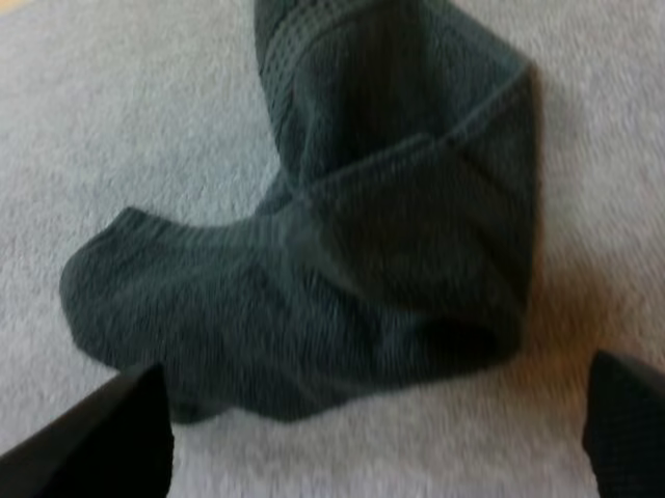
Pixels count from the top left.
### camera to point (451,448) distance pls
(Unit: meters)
That's 0.228 meters.

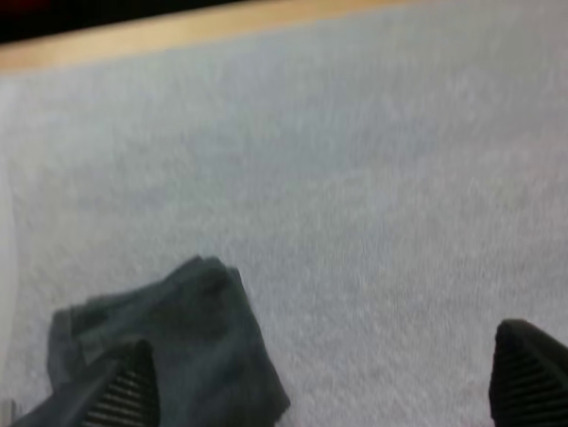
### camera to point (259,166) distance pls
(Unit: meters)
That's 0.571 meters.

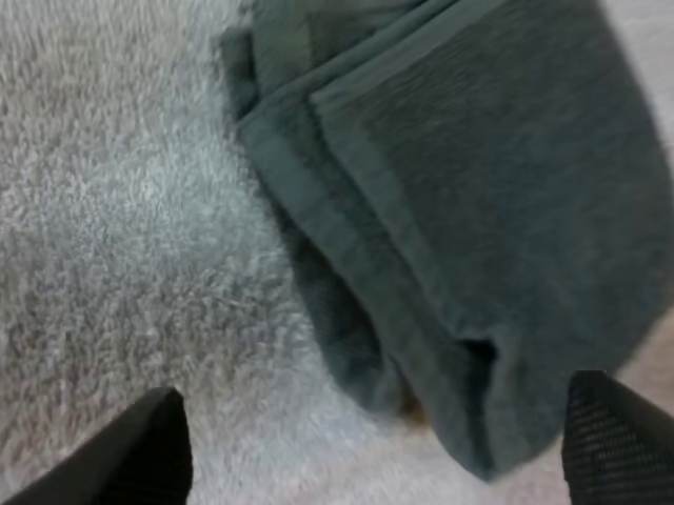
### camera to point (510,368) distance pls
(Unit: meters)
That's 0.230 meters.

